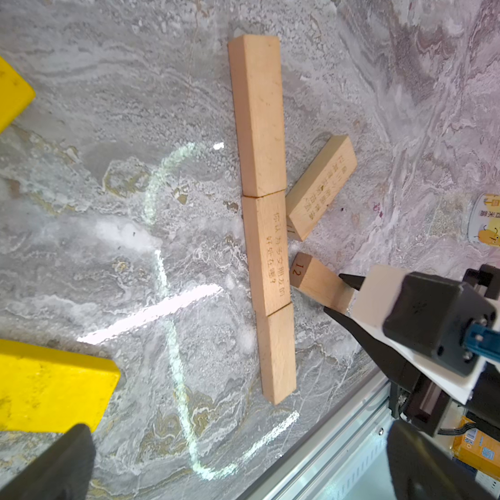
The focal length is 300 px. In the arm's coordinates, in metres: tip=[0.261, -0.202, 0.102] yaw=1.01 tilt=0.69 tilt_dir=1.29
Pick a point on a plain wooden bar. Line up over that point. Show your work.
Plain wooden bar: at (315, 280)
Going straight down, the gripper lands at: (137, 324)
Offset right in the picture ≈ 0.130 m
Offset up in the picture ≈ -0.002 m
Picture right, in the arm's axes = (cos(yaw), sin(yaw)) = (cos(1.01), sin(1.01)) = (0.532, 0.847)
Picture up, in the arm's axes = (-sin(yaw), cos(yaw)) = (-0.847, 0.532)
Move = offset right · picture right + offset up · picture up = 0.130 · (0.532, 0.847) + (-0.002) · (-0.847, 0.532) = (0.071, 0.109) m
Target = tip + move = (0.261, -0.202) + (0.071, 0.109) = (0.332, -0.093) m
Distance to move = √(0.071² + 0.109²) = 0.130 m
Lined up before moving (within 0.02 m)? 0.130 ≥ 0.02, so no
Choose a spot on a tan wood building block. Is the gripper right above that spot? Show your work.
Tan wood building block: at (324, 179)
Going straight down, the gripper lands at: (137, 324)
Offset right in the picture ≈ 0.131 m
Offset up in the picture ≈ 0.067 m
Picture right, in the arm's axes = (cos(yaw), sin(yaw)) = (cos(1.01), sin(1.01)) = (0.532, 0.847)
Picture up, in the arm's axes = (-sin(yaw), cos(yaw)) = (-0.847, 0.532)
Move = offset right · picture right + offset up · picture up = 0.131 · (0.532, 0.847) + 0.067 · (-0.847, 0.532) = (0.013, 0.147) m
Target = tip + move = (0.261, -0.202) + (0.013, 0.147) = (0.274, -0.055) m
Distance to move = √(0.013² + 0.147²) = 0.148 m
Lined up (within 0.02 m)? 0.148 ≥ 0.02, so no
